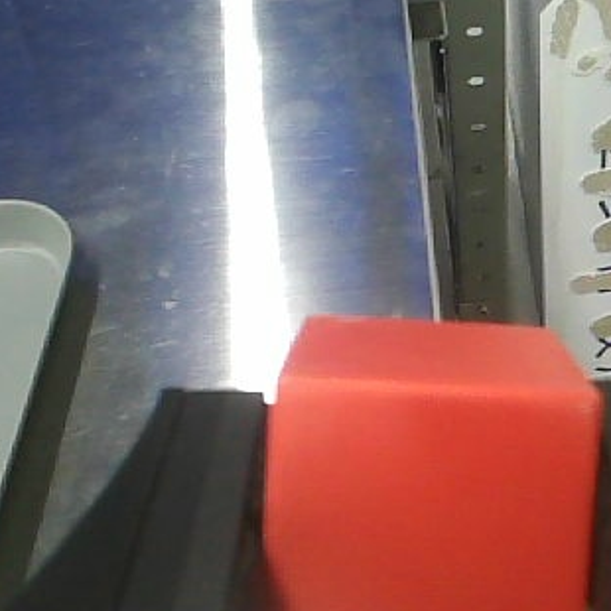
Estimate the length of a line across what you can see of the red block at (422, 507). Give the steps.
True size: about 3.0 cm
Opposite edges: (267, 502), (590, 513)
Size in the image = sqrt((590 - 267)^2 + (513 - 502)^2) = 323 px
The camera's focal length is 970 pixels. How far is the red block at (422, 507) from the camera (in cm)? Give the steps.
Distance from the camera = focal length * true size / size in the image = 970 * 3.0 / 323 = 9.0 cm
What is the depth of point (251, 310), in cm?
33.9
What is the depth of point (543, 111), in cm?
87.5
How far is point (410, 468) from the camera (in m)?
0.091
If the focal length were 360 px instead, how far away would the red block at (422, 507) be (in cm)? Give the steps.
Distance from the camera = focal length * true size / size in the image = 360 * 3.0 / 323 = 3.3 cm
